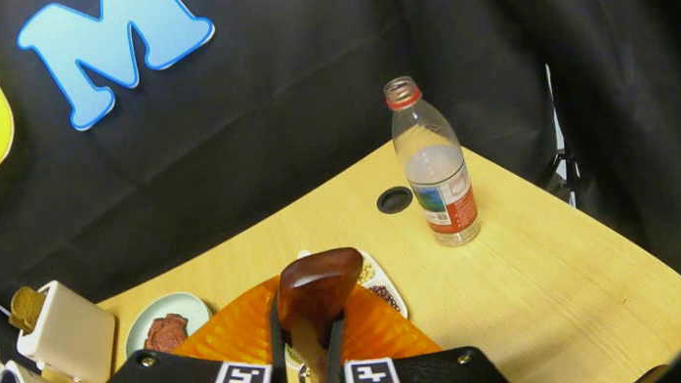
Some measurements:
Question: Depth difference? pixel (209,291) vs. pixel (343,361).
Answer: 39.6 cm.

Question: I'd like to know the distance between pixel (518,220) and pixel (209,303).
Answer: 46.4 cm.

Question: Need to know the nearer one: pixel (385,188) or pixel (518,220).
Answer: Pixel (518,220).

Question: Which is farther away in this picture, pixel (111,24) or pixel (514,158)?
Answer: Pixel (514,158).

Question: What is the depth value of pixel (209,303)?
Answer: 45.6 cm.

Question: How far is pixel (343,361) to pixel (385,188)?
Answer: 41.6 cm.

